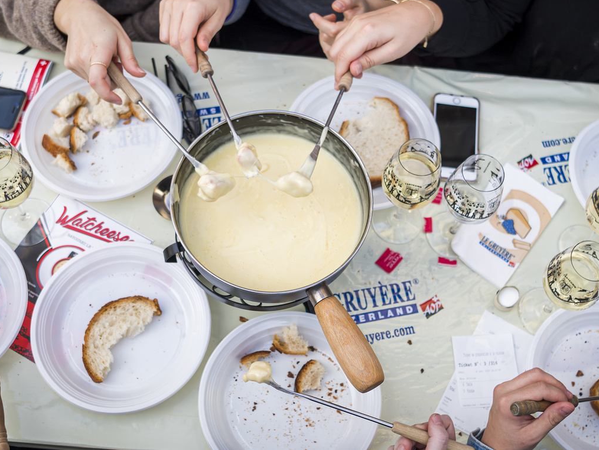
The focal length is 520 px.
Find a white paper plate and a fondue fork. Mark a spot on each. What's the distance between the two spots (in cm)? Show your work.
White paper plate: pixel (133, 357), depth: about 63.1 cm
Fondue fork: pixel (319, 143), depth: about 58.3 cm
Gap in the image plane: about 33.9 cm
Depth gap = 63.1 - 58.3 = 4.8 cm
Straight-line distance = sqrt(gap in the image plane^2 + depth gap^2) = sqrt(33.9^2 + 4.8^2) = 34.2 cm
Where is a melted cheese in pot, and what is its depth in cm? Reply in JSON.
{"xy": [273, 219], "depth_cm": 62.3}
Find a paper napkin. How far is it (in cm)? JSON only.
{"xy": [507, 227], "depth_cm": 72.3}
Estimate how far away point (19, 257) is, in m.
0.664
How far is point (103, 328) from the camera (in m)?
0.626
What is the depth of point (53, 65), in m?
0.748
